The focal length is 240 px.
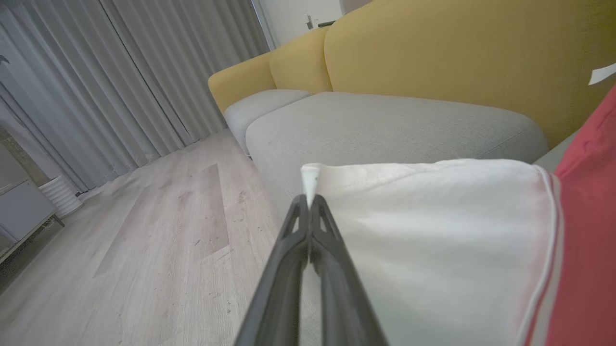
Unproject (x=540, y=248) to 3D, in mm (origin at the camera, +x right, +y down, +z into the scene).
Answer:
(205, 58, 198)

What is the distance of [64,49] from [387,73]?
3.35 m

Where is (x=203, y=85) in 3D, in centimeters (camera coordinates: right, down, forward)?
(-131.5, -124.0, 294.6)

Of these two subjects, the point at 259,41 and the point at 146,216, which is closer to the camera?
the point at 146,216

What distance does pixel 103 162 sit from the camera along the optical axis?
2.81m

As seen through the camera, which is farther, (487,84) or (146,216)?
(146,216)

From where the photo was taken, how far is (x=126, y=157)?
287.3 cm

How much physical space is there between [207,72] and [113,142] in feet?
4.65

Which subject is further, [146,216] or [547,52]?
[146,216]

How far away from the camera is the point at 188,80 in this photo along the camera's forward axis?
2865 millimetres

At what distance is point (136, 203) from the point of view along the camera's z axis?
6.048 ft

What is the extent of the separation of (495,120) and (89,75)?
3.62 metres

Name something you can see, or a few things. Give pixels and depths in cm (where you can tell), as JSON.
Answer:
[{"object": "garment", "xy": [432, 231]}, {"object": "wooden floor", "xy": [145, 231], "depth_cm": 136.9}]

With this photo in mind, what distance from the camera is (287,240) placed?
0.256 ft

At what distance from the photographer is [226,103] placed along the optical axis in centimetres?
240.6

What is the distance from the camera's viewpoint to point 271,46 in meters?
2.94

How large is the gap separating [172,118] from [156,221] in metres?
2.00

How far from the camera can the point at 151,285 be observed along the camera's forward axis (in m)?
0.94
